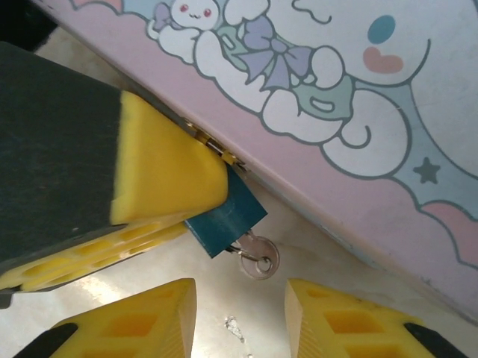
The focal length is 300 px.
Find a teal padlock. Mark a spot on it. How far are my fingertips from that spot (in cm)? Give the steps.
Where the fingertips would meet: pixel (241, 293), depth ≈ 9.3 cm
Teal padlock: pixel (225, 221), depth ≈ 9.3 cm
Forward = object depth - fingertip depth = 9.3 - 9.3 = 0.0 cm
Right of the fingertips ≈ -0.5 cm
Down from the fingertips ≈ -2.3 cm
Distance = sqrt(forward^2 + right^2 + down^2) = sqrt(0.0^2 + (-0.5)^2 + (-2.3)^2) = 2.4 cm
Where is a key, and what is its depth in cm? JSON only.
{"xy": [261, 257], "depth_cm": 14.1}
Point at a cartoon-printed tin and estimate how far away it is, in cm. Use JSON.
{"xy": [358, 149], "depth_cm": 6.9}
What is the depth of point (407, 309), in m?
0.131
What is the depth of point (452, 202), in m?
0.065
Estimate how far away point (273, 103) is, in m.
0.071
